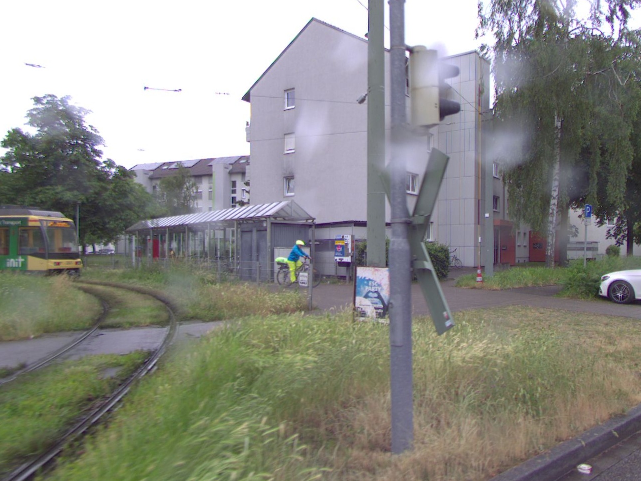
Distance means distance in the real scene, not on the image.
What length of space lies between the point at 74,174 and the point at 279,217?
22661 millimetres

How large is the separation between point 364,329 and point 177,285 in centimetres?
1134

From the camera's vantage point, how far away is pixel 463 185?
30.2 meters

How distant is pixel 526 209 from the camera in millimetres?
20200

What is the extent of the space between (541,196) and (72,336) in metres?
17.5

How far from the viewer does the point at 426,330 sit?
22.9 ft

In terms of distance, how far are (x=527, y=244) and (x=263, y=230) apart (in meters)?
34.1

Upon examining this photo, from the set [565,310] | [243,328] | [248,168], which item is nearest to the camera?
[243,328]

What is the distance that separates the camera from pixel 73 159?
129 feet

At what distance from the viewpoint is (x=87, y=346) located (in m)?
7.85

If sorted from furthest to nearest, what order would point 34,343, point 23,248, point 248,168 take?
point 248,168 > point 23,248 > point 34,343

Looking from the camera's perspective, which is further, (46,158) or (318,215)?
(46,158)

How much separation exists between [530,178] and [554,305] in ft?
28.1

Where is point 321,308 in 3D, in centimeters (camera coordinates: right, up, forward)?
(4, -114, 859)

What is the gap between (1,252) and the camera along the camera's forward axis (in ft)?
77.0

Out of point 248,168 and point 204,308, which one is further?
point 248,168

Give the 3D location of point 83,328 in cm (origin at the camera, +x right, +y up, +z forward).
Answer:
(-443, -160, 948)

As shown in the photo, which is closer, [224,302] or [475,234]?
[224,302]

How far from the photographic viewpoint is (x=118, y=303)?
43.4 feet

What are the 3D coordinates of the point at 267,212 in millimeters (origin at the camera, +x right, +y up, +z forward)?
(-2143, 1100, 20288)

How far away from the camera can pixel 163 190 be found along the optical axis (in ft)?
235

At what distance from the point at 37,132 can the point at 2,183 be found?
4.35 metres

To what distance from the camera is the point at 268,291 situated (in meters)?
13.5
